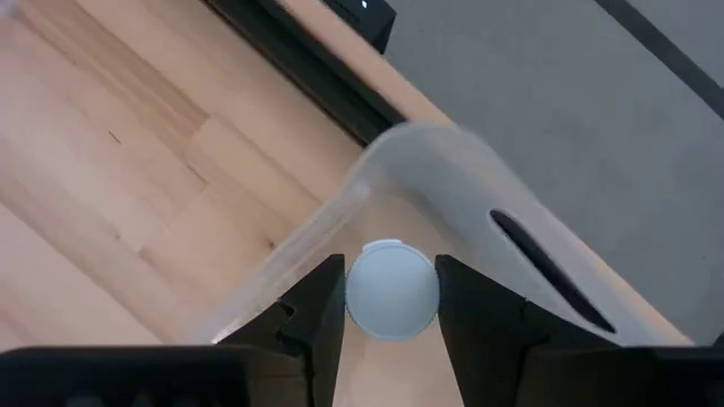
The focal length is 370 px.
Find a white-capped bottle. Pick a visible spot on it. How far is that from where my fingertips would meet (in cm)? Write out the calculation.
Where the fingertips would meet: pixel (395, 268), depth ~ 10.9 cm
White-capped bottle: pixel (393, 289), depth ~ 9.7 cm
Ahead = object depth - fingertip depth = 9.7 - 10.9 = -1.2 cm
Right of the fingertips ~ -0.2 cm
Down from the fingertips ~ 0.4 cm
Total distance = sqrt(ahead**2 + right**2 + down**2) = sqrt((-1.2)**2 + (-0.2)**2 + 0.4**2) = 1.3 cm
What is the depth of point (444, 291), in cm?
9.6
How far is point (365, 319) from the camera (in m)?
0.10
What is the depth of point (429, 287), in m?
0.10
